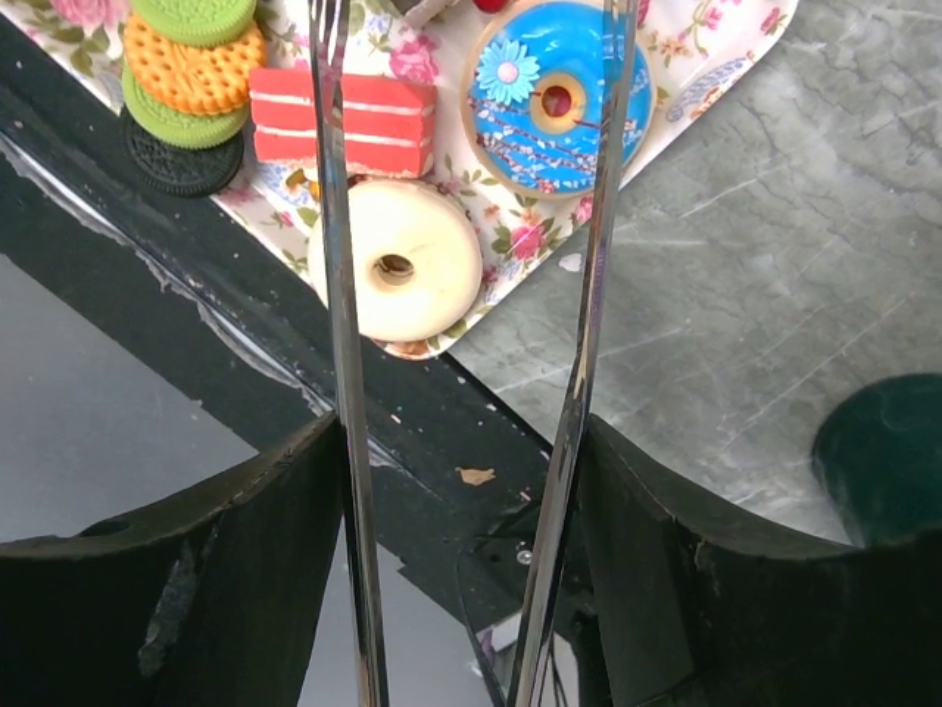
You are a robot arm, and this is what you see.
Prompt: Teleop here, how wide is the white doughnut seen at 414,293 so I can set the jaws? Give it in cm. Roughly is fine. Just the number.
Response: 5

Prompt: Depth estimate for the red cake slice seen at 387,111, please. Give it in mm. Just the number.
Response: 209

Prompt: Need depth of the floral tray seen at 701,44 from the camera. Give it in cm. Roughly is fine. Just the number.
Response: 21

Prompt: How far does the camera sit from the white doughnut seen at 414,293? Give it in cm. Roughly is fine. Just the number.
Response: 23

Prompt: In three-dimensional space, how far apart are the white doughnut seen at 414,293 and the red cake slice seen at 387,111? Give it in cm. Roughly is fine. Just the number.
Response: 7

